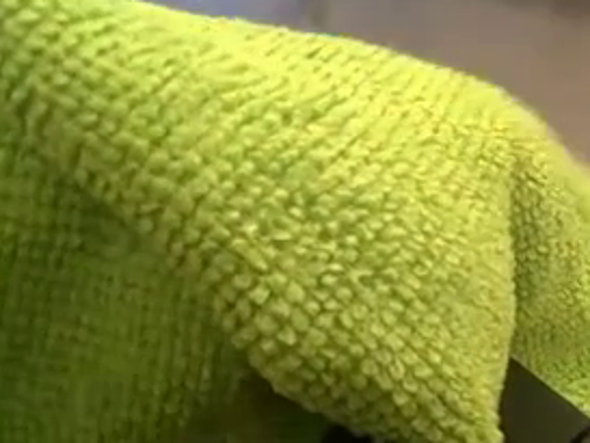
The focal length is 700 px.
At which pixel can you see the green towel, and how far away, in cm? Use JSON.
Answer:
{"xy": [396, 400], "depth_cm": 6.9}

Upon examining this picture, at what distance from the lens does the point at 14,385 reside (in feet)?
0.275

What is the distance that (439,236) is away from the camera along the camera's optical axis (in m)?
0.076

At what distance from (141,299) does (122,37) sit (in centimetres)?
2.8

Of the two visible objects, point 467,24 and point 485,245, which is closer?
point 485,245

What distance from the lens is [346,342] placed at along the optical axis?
2.75 inches

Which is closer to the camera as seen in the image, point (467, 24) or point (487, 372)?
point (487, 372)

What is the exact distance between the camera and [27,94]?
0.242 feet

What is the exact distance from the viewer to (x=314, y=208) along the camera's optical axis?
0.073m

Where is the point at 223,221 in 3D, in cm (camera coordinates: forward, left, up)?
(7.2, 0.7, 0.0)

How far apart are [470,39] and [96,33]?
1.728 metres

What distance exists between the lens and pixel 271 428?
84 millimetres

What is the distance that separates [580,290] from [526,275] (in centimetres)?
1.2

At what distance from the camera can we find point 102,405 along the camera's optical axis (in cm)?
8.4

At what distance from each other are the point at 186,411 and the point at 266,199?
0.027 m

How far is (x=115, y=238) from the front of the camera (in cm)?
8.1

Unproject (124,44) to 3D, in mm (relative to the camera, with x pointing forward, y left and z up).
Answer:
(75, 17, 18)
